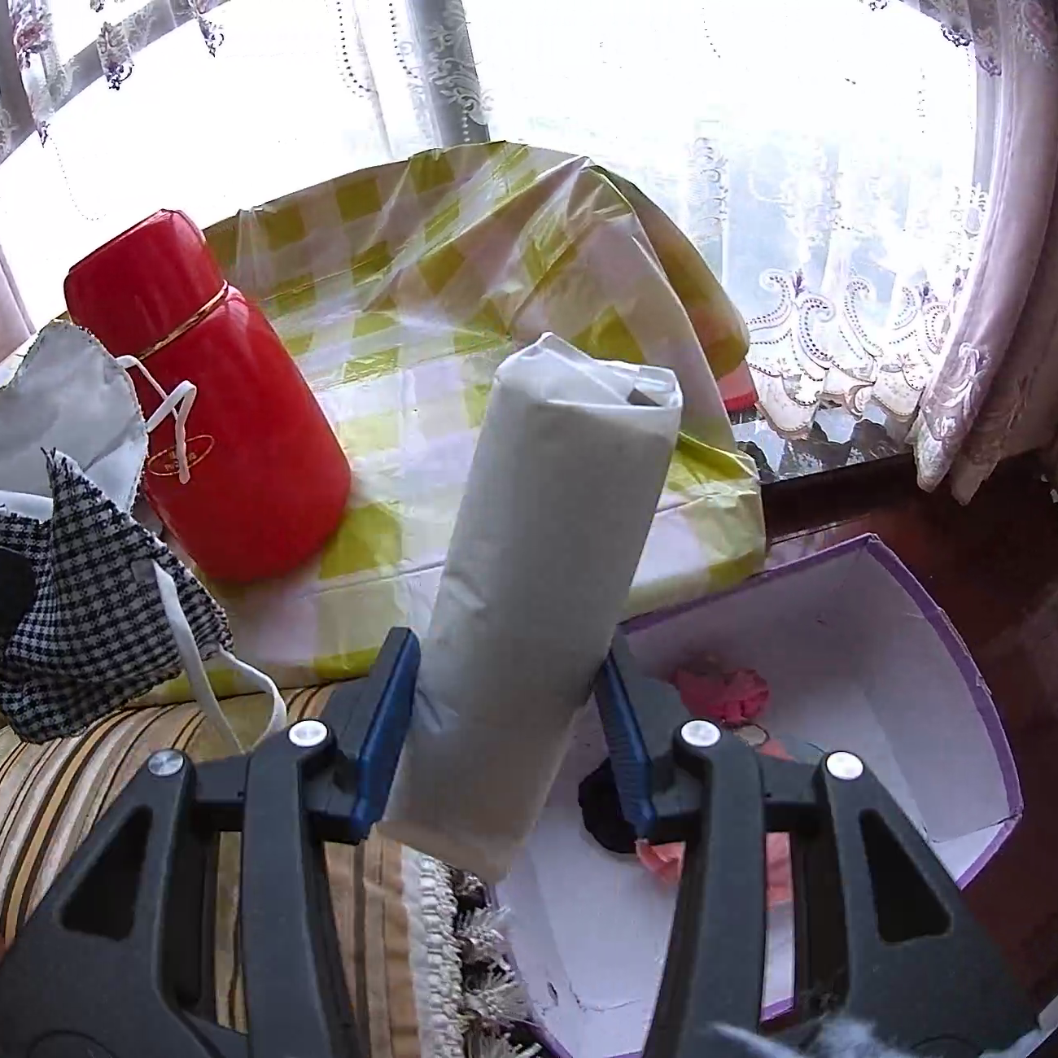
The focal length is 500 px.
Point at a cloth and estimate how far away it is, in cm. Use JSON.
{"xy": [578, 435], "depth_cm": 9.1}
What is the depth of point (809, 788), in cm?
6.3
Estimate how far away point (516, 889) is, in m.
0.257
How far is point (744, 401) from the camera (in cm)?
51.5
